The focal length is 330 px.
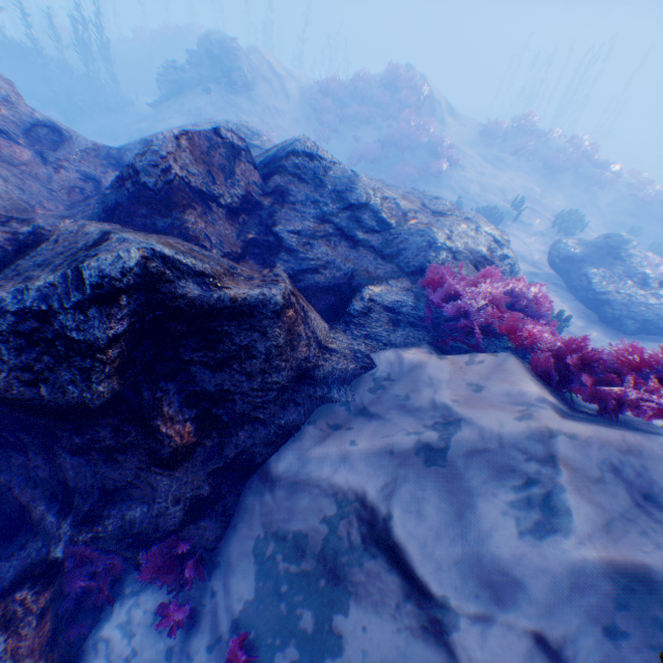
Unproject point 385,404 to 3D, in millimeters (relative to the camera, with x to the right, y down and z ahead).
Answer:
(615, 826, 3748)

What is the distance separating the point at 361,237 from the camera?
5477 mm

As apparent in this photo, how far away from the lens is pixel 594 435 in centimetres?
266

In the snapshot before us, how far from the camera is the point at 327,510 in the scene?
11.0 ft

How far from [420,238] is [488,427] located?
10.8 feet

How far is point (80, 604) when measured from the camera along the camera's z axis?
3.74 metres

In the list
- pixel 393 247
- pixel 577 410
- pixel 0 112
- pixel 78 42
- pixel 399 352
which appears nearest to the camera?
pixel 577 410

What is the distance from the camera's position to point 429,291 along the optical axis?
185 inches

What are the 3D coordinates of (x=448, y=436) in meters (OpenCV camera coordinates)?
(1.07, 0.96, 3.04)

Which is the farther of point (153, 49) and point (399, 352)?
point (153, 49)

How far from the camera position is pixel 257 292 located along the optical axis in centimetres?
323

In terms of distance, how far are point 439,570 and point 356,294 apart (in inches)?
124

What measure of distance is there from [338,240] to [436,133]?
17.5 meters

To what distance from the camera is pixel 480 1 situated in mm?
56250

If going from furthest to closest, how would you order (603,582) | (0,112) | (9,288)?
(0,112) → (9,288) → (603,582)

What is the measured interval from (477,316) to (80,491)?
5.01 metres

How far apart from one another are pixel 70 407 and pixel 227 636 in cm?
280

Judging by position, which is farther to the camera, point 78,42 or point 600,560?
point 78,42

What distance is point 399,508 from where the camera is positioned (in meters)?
3.02

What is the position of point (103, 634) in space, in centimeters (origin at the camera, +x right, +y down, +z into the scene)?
(-249, 330, 361)

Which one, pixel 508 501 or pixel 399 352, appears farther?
pixel 399 352

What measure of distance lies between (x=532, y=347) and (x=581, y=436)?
1640 millimetres

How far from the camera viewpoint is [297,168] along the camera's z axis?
219 inches
